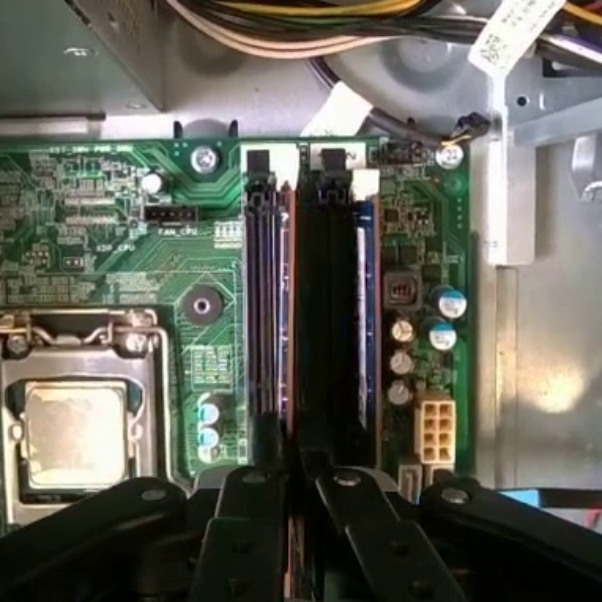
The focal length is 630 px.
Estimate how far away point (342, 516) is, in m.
0.10
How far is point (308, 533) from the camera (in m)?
0.12
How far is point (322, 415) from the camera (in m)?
0.16
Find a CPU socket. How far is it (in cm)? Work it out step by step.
Location: (85, 419)
Opposite edges: (2, 419), (169, 405)
Size in pixels = √((169 − 2)² + (419 − 405)²) = 168 px
Actual size ≈ 5.0 cm
Depth = focal length × actual size ÷ size in pixels = 630 × 5.0 ÷ 168 = 18.8 cm
